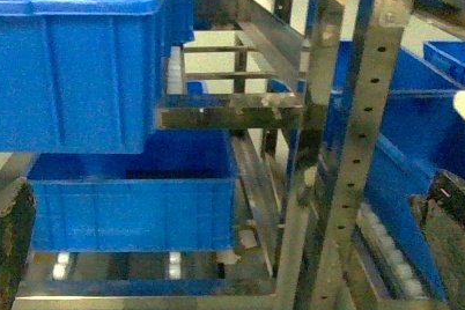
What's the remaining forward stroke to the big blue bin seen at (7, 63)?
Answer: 33.8 cm
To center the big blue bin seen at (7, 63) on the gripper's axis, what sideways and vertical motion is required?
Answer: 18.7 cm to the left / 14.3 cm down
